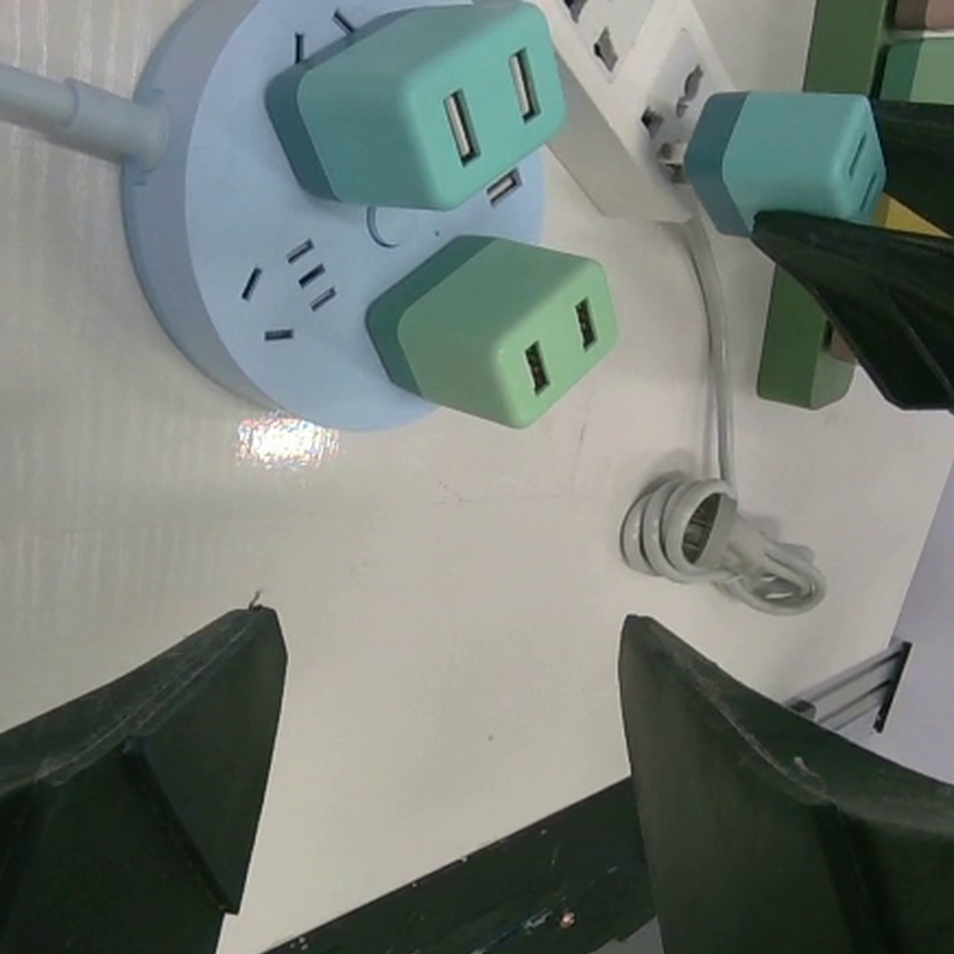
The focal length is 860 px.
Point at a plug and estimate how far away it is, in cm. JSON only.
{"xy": [501, 322], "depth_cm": 18.5}
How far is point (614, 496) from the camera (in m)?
0.366
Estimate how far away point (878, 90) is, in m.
0.349
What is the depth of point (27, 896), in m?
0.067
